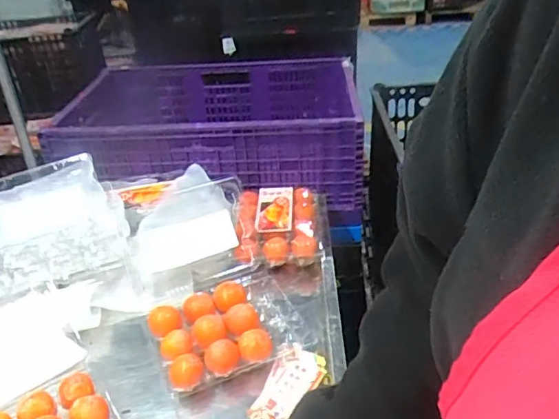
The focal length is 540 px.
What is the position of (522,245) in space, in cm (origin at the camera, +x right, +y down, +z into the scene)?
(9.1, 1.4, 20.2)

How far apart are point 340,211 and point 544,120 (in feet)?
2.70

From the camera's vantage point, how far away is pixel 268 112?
1.35m

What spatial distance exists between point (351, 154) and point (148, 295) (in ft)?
1.47

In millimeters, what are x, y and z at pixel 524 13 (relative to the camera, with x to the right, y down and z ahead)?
(108, -86, 236)

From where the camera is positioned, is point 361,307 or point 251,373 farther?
point 361,307

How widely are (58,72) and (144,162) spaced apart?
912 mm

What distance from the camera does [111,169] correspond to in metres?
0.99

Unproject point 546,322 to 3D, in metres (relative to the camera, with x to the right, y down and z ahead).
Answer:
(0.090, 0.038, 0.181)

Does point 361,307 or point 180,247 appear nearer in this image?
point 180,247

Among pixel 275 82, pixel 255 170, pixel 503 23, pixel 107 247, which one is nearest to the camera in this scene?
pixel 503 23

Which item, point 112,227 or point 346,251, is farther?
point 346,251

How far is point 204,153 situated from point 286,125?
0.16 m

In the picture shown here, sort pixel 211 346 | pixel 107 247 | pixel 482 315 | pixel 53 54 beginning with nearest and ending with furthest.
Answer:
pixel 482 315 → pixel 211 346 → pixel 107 247 → pixel 53 54

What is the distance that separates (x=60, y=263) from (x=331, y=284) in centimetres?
38.4

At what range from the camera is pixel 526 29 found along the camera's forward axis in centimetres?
23.5

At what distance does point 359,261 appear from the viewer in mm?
1091

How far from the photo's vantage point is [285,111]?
135.9 centimetres

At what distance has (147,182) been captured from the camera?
0.95 meters

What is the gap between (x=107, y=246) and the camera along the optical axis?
0.80 meters

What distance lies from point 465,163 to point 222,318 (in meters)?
0.48

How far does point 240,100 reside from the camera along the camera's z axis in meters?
1.32

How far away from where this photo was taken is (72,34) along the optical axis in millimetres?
1642
